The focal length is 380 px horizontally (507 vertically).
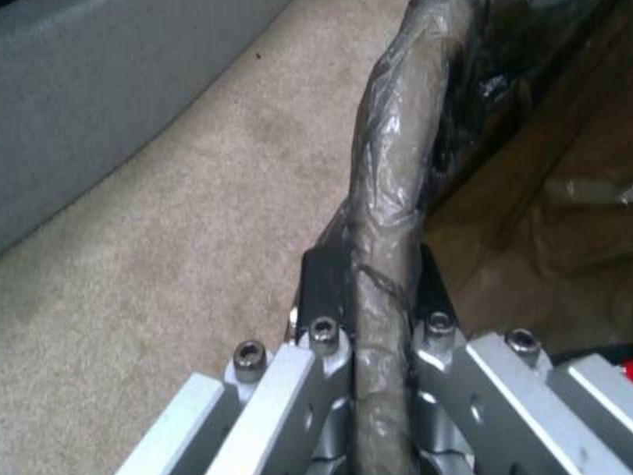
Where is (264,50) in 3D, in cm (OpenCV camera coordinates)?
(-10.0, -27.9, 75.1)

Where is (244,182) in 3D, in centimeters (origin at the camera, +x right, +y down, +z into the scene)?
(-10.6, -6.2, 57.4)

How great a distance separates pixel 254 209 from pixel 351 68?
0.331 m

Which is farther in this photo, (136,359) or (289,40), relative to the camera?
(289,40)

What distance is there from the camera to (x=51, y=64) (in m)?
0.414

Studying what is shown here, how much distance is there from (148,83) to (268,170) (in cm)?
19.1

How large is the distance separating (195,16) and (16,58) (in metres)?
0.252

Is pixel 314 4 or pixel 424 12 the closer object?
pixel 424 12

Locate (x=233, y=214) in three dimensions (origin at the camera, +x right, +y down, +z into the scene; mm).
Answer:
(-115, -25, 543)

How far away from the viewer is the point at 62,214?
1.701 ft

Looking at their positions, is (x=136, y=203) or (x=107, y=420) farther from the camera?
(x=136, y=203)

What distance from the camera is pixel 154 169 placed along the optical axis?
0.574m

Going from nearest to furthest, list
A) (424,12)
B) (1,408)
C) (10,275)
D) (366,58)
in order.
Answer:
1. (424,12)
2. (1,408)
3. (10,275)
4. (366,58)

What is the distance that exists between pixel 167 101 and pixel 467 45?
53.4 centimetres

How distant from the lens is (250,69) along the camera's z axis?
0.713 m

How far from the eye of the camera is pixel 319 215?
54.7 centimetres

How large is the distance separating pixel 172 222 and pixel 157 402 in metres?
0.190

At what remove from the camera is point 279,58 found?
2.430 ft

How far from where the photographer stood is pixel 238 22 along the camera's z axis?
2.231ft

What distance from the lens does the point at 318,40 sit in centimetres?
78.5

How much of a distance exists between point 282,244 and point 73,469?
287 millimetres

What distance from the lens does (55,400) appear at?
15.83 inches

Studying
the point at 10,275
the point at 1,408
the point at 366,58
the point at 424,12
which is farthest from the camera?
the point at 366,58
